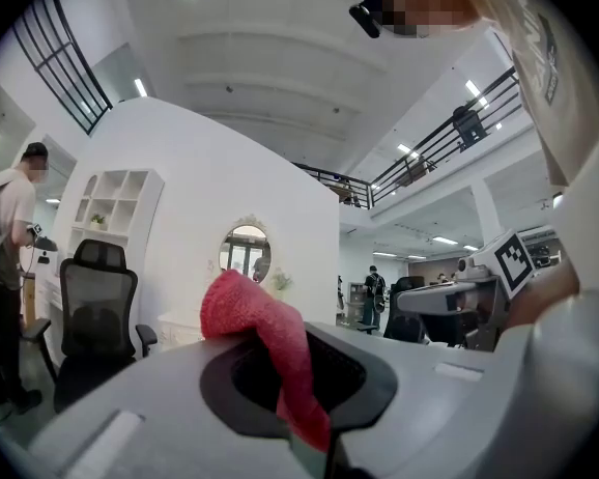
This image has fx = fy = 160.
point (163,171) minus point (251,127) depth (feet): -10.7
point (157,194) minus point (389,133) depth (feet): -9.2
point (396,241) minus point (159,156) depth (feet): 12.7
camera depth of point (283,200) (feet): 5.1
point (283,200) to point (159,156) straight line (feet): 5.2
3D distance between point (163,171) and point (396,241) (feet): 20.8
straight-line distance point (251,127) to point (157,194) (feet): 15.6
